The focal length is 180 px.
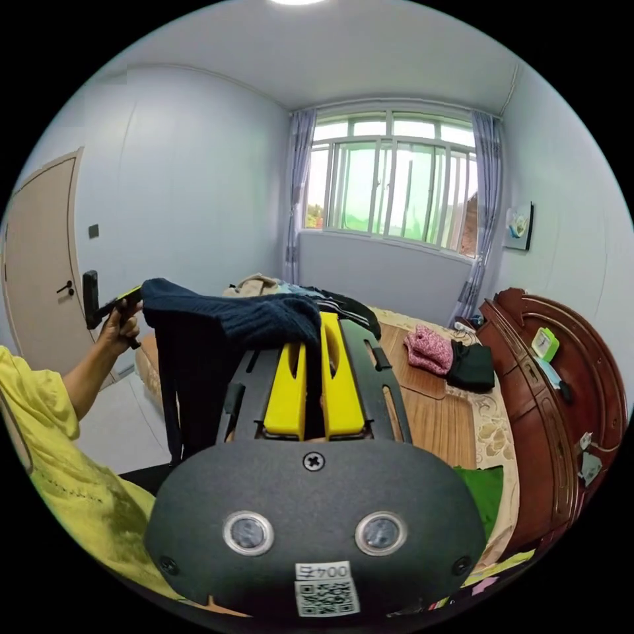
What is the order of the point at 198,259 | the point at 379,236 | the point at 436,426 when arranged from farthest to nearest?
the point at 379,236, the point at 198,259, the point at 436,426

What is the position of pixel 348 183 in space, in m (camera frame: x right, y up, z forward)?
(0.471, 1.986, 2.234)

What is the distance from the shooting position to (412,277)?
221.1cm

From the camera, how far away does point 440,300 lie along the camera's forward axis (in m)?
2.122

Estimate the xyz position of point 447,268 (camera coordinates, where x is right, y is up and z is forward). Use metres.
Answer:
(1.677, 0.656, 1.940)

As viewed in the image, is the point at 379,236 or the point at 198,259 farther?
the point at 379,236

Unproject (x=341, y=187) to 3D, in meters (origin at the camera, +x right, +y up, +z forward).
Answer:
(0.369, 1.952, 2.297)

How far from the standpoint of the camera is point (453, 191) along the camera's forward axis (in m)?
1.614

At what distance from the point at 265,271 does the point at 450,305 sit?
2.768m

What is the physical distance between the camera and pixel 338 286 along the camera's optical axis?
276.0 centimetres

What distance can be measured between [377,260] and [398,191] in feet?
3.335

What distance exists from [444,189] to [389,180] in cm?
75.1

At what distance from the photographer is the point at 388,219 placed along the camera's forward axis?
2.154 metres

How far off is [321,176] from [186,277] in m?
2.402

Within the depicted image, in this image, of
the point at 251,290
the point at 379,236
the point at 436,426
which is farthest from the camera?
the point at 379,236

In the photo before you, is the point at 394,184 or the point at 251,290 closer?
the point at 251,290

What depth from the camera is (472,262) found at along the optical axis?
5.747 feet

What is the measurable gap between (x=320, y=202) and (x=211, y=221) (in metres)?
1.634

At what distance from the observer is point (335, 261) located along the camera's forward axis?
2.646 m

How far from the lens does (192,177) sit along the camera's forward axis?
1.346 m

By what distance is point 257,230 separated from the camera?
2.419m

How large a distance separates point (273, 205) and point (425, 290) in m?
2.539

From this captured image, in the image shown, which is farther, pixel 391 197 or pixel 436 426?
pixel 391 197
